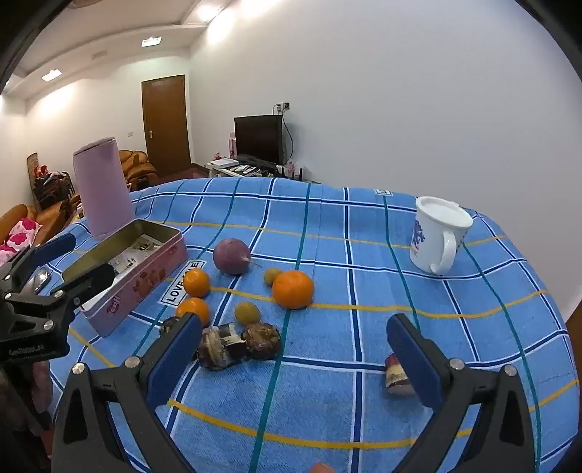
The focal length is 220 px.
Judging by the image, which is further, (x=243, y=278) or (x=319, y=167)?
(x=319, y=167)

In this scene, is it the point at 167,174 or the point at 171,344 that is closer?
the point at 171,344

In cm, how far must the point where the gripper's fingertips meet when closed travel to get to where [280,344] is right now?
10.6

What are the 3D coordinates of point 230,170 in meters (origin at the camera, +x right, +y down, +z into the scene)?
(-0.635, -0.805, 2.082)

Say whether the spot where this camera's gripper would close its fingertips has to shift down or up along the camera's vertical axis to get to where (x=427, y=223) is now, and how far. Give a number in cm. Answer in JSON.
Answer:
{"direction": "up", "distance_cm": 7.5}

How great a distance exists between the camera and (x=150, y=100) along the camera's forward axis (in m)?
2.819

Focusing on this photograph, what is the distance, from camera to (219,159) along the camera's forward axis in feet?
7.794

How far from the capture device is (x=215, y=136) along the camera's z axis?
9.412 ft

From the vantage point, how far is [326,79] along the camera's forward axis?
124.4 cm

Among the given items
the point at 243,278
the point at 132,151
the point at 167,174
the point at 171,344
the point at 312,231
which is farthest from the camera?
the point at 167,174

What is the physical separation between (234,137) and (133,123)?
2.600 m

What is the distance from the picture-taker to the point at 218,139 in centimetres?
282.5

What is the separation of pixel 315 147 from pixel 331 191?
1.365 meters

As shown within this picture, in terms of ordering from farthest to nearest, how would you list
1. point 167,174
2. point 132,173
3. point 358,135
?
point 167,174, point 132,173, point 358,135

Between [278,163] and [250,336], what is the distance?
181.7 cm

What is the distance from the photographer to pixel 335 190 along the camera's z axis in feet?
1.404

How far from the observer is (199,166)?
378.6cm

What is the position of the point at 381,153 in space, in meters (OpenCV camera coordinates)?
(0.547, -0.601, 1.217)

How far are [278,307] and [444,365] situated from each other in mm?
212

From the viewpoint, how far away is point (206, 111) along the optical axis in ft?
9.344

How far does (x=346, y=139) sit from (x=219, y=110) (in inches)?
83.80

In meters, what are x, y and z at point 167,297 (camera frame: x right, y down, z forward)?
(-0.169, 0.063, 0.261)

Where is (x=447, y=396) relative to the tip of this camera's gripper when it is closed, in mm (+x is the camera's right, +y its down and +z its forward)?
(48, 10, -82)

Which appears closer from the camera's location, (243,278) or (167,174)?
(243,278)

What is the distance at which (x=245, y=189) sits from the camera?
0.454 meters

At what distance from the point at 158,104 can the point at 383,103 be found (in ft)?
13.542

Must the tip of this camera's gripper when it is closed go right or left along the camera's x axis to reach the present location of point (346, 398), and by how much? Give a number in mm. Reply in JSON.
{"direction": "right", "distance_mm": 46}
